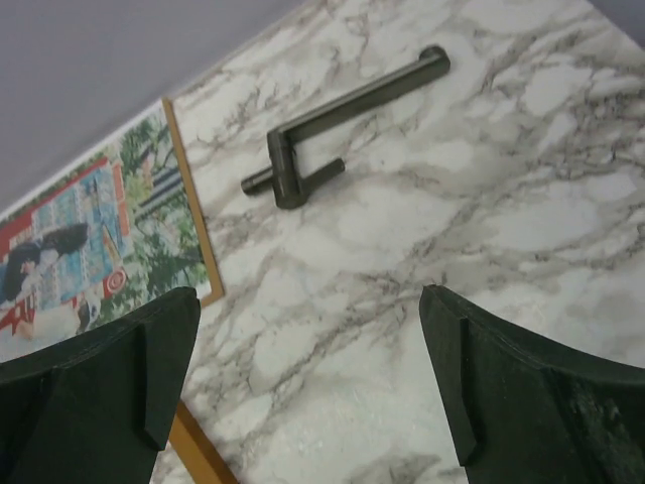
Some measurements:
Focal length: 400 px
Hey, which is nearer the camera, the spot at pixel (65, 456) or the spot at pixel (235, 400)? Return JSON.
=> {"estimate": "spot at pixel (65, 456)"}
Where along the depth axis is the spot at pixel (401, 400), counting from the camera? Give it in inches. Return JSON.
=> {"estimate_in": 12.1}
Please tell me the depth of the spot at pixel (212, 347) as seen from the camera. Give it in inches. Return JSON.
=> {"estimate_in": 15.2}
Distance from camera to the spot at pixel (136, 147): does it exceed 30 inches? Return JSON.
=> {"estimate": false}
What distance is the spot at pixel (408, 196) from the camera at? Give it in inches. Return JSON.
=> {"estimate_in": 14.2}
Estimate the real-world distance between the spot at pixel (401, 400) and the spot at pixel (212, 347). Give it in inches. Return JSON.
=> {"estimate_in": 7.4}
